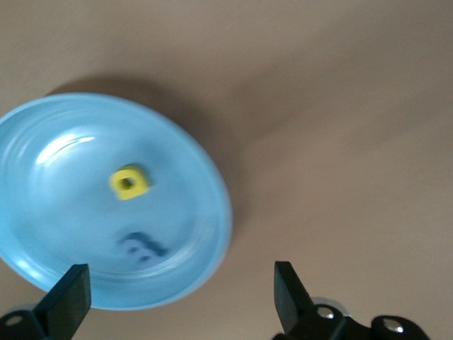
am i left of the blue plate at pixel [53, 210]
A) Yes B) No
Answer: B
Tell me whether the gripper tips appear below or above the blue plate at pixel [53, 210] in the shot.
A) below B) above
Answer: A
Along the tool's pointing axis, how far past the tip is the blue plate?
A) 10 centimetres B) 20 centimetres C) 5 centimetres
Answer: A
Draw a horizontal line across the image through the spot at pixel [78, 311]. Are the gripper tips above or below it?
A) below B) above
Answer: B
